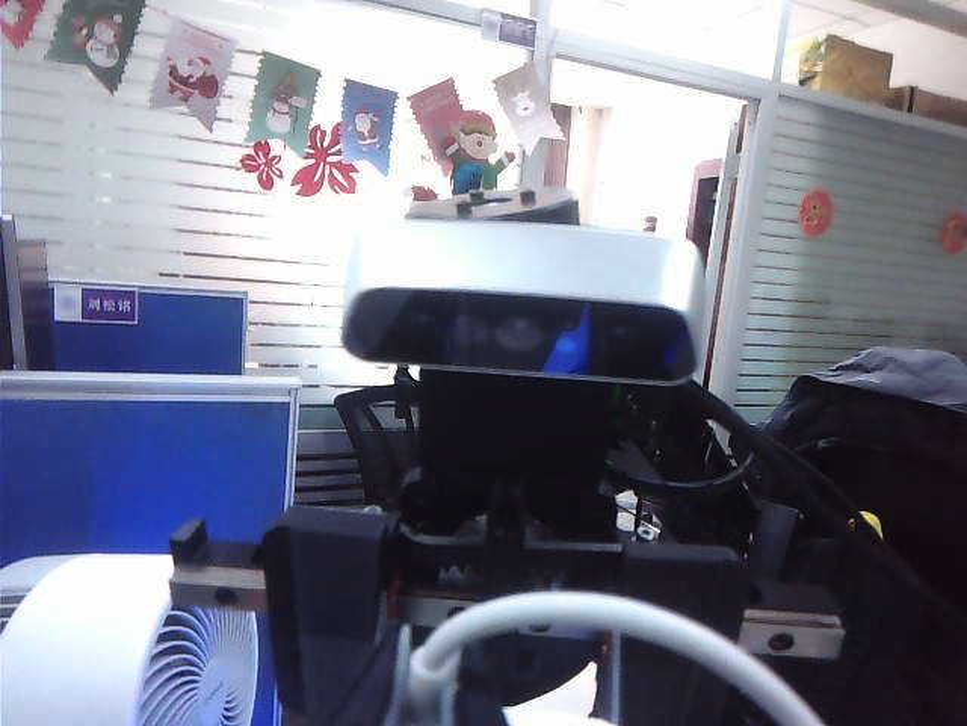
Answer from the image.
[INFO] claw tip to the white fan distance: 42.1 cm
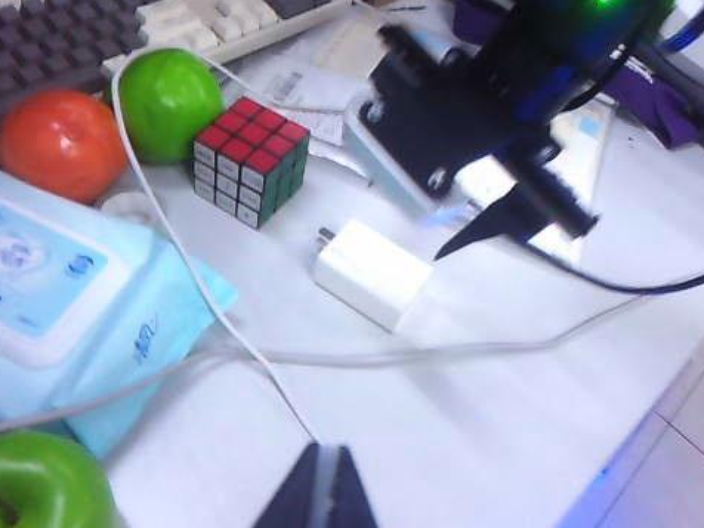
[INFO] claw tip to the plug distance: 35.1 cm
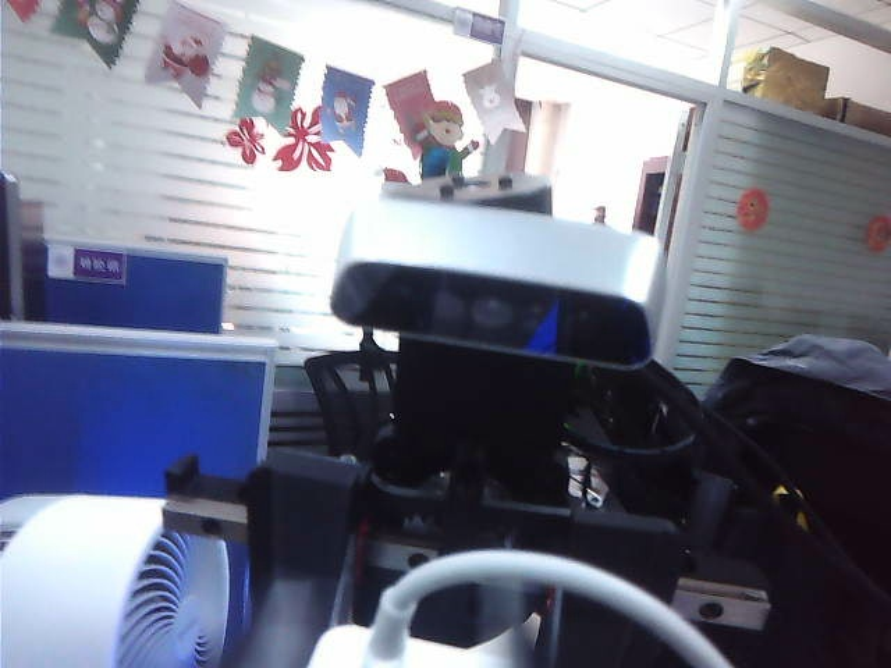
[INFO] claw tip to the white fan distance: 42.3 cm
